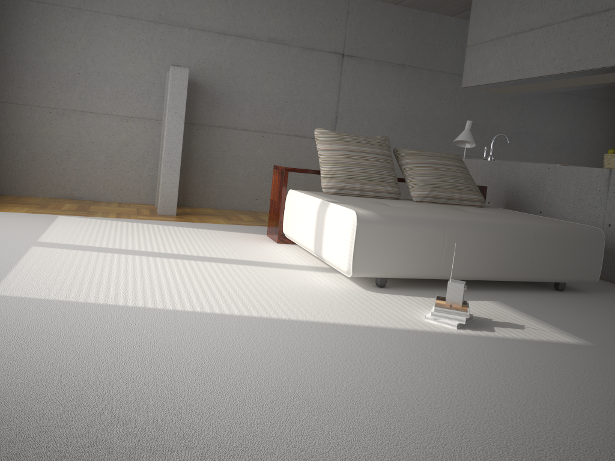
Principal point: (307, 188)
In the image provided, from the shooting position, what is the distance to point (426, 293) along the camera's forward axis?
3.60 metres

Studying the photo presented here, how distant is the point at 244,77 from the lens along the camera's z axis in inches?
280

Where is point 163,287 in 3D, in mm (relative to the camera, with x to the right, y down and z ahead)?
(-834, 579, 3077)

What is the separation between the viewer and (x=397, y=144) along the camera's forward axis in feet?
26.0

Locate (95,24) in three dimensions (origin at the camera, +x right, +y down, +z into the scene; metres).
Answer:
(-2.58, -2.00, 6.47)

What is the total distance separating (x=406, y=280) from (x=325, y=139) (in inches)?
63.7

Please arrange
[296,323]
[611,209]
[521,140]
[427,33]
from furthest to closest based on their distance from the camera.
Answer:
[521,140] > [427,33] > [611,209] > [296,323]

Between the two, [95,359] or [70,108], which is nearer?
[95,359]

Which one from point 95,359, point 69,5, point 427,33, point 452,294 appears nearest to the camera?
point 95,359

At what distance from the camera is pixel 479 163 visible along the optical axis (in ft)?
21.9

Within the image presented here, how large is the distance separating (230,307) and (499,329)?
4.88ft

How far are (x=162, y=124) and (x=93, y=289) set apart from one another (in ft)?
13.0

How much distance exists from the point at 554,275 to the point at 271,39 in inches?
187

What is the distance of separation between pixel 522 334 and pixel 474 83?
4.65 m

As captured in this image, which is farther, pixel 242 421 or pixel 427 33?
pixel 427 33

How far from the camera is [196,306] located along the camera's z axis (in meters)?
2.79

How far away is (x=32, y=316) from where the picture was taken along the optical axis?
7.85ft

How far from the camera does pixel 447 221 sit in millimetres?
3681

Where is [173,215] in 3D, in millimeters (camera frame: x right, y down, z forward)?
(-1522, 309, 6046)

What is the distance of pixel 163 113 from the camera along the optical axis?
21.8ft

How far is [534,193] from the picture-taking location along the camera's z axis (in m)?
5.72

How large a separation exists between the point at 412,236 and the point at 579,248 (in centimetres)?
146

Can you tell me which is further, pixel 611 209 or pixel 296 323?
pixel 611 209
